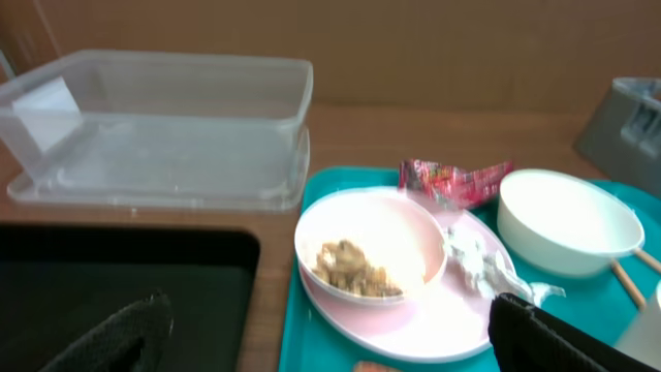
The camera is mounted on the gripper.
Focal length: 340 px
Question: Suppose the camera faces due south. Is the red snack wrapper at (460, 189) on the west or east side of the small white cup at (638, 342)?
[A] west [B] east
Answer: B

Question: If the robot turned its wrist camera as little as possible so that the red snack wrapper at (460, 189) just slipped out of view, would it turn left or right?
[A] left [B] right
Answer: A

